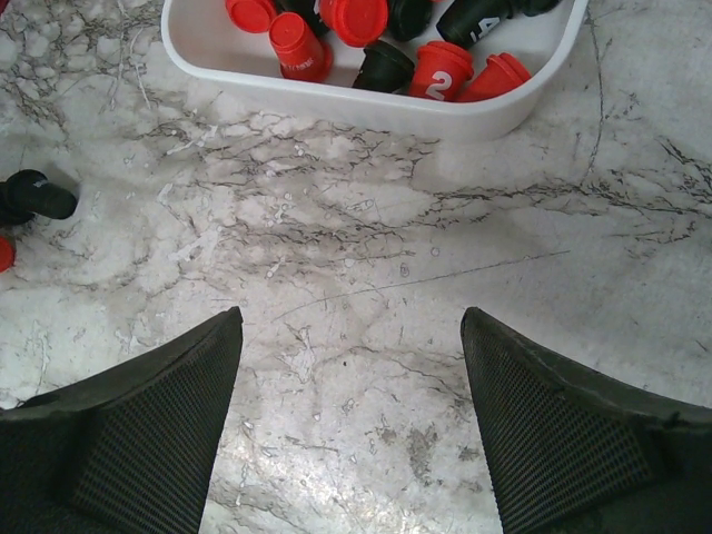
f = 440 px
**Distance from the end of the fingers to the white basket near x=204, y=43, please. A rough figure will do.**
25 cm

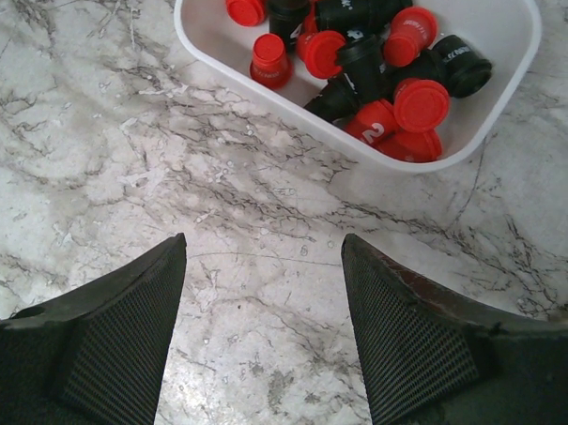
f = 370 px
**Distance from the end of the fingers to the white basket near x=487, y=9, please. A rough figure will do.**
26 cm

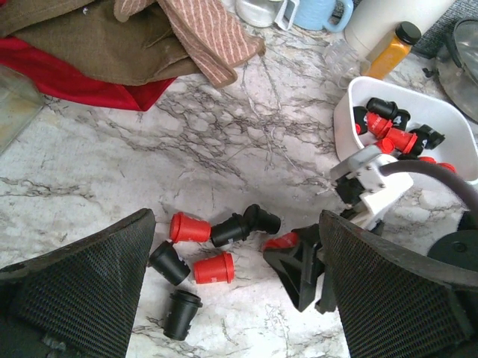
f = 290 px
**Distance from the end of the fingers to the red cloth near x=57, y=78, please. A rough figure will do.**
34 cm

